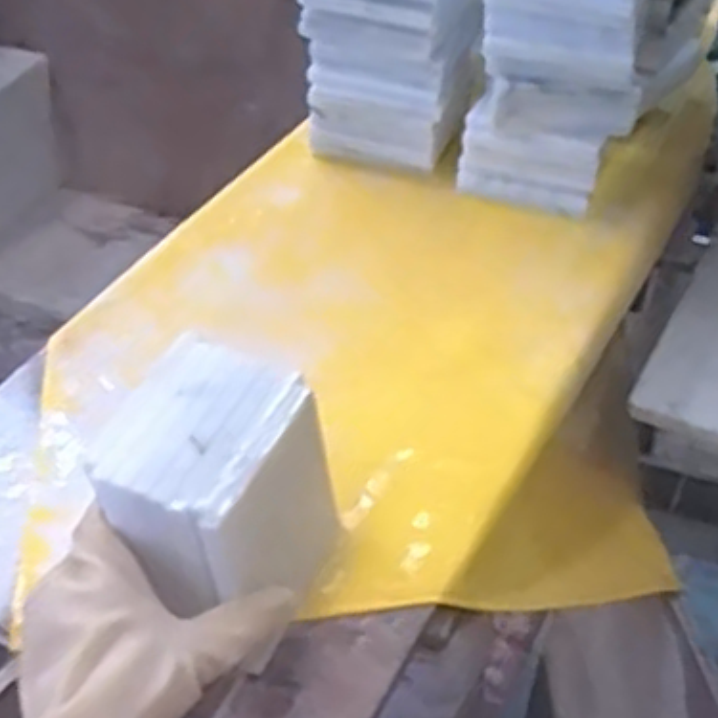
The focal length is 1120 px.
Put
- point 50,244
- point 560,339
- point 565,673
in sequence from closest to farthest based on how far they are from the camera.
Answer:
point 560,339 → point 565,673 → point 50,244

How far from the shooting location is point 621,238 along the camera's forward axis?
820mm

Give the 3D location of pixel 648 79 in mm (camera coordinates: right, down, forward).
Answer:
(226, -218, 872)

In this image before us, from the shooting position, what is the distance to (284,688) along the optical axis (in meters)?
0.541

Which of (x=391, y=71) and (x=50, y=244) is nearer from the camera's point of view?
(x=391, y=71)

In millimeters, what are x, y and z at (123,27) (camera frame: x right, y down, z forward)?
(-343, -484, 1693)

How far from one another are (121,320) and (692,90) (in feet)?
1.824

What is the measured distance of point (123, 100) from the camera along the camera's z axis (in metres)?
1.723

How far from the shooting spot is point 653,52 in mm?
848

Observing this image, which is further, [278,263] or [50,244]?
[50,244]

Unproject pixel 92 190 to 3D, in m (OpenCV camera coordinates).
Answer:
(-0.410, -0.260, 1.782)

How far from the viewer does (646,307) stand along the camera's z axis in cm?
106.0

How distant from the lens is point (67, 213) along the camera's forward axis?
1722mm

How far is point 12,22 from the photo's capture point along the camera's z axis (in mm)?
1789

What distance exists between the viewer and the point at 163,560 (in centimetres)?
50.5

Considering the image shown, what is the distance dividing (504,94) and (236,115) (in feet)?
3.376

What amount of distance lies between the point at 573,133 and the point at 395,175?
0.513 ft

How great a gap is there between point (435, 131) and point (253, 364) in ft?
1.176

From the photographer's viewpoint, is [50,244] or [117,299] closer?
[117,299]

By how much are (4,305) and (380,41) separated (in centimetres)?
94.9

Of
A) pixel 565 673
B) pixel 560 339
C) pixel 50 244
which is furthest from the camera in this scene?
pixel 50 244

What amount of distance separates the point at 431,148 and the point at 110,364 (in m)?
0.307

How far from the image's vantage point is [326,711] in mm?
532
